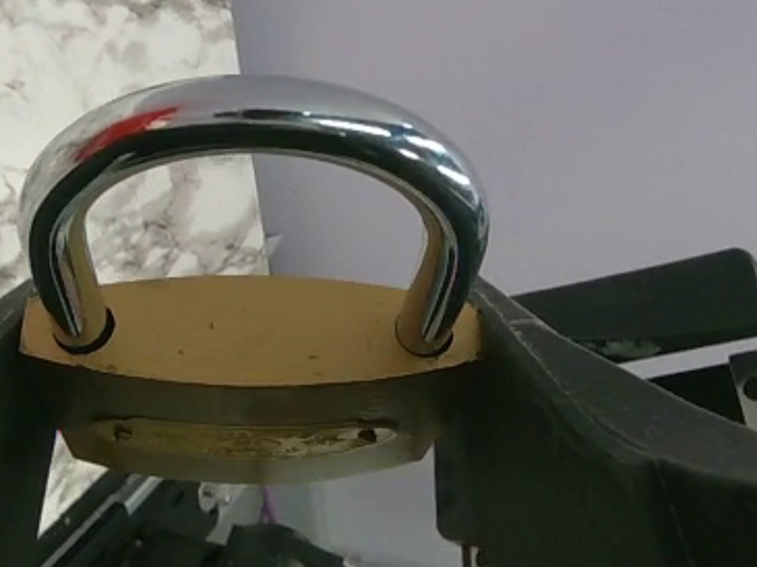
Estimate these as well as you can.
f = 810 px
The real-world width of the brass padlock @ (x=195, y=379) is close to 5.4 centimeters.
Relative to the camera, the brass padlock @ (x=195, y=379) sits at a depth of 10.7 centimeters.
